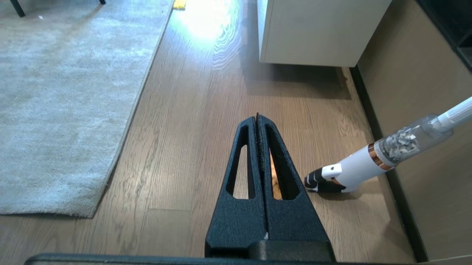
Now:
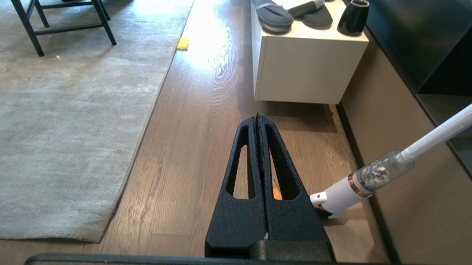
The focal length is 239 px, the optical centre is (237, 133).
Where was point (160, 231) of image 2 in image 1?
[158, 206]
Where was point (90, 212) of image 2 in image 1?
[81, 186]
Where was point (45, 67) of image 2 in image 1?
[27, 28]
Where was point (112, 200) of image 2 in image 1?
[104, 173]
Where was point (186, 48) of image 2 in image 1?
[184, 7]
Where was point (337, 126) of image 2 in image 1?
[352, 92]
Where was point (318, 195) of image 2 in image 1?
[331, 167]
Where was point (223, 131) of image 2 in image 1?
[225, 98]
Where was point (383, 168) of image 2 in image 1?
[413, 136]
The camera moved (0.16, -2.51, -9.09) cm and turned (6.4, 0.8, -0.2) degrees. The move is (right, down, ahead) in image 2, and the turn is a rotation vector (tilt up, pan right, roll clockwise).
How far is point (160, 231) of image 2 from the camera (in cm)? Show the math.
Same point in image 1: (158, 206)
Lens distortion: small
With the camera's turn undone = (158, 206) rotated by (-6.4, -0.8, 0.2) degrees = (151, 236)
Disparity in x = 151 - 160 = -9 px, too small to triangulate
Depth by eye ≈ 76.1 cm
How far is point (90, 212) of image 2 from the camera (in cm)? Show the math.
Same point in image 1: (81, 186)
Lens distortion: small
With the camera's turn undone = (81, 186) rotated by (-6.4, -0.8, 0.2) degrees = (71, 215)
Disparity in x = 71 - 90 = -19 px
Pixels from centre = 71 - 237 = -166 px
Depth = (focal length * move right - pixels from centre * move ahead) / disparity = (239 * 0.16 - (-166) * (-9.09)) / (-19) = (38.24 - 1508.94) / (-19) = -1470.7 / (-19) = 77.4 cm
